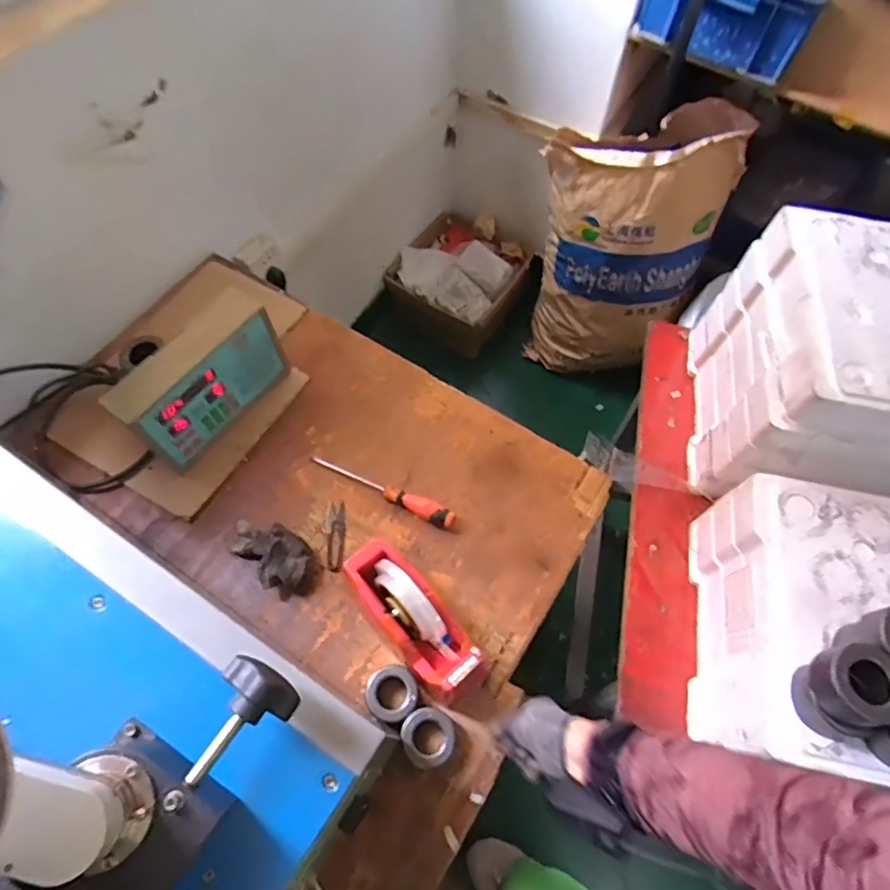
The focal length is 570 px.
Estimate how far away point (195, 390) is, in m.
0.755
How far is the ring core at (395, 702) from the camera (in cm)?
67.4
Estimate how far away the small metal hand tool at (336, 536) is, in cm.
77.8
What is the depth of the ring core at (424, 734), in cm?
65.7
